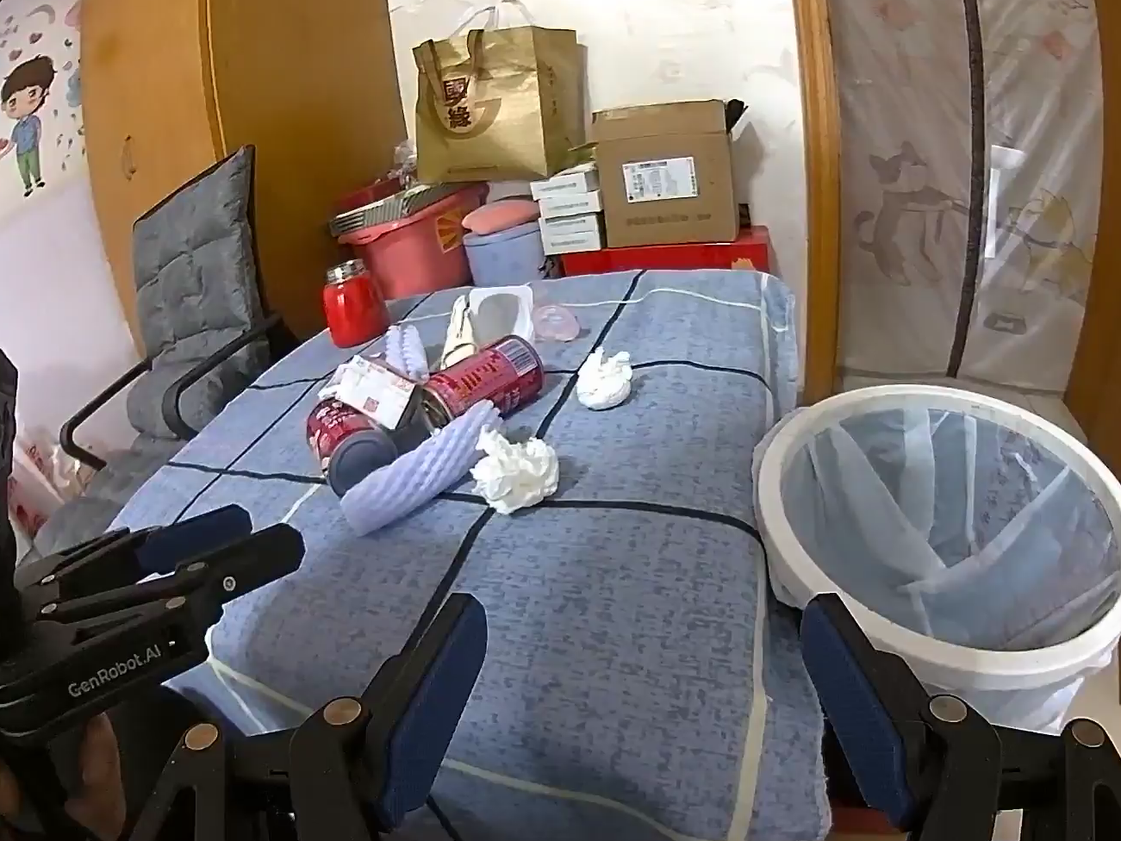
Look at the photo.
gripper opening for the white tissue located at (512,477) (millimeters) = 48
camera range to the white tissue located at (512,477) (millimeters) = 273
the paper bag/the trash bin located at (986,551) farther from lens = paper bag
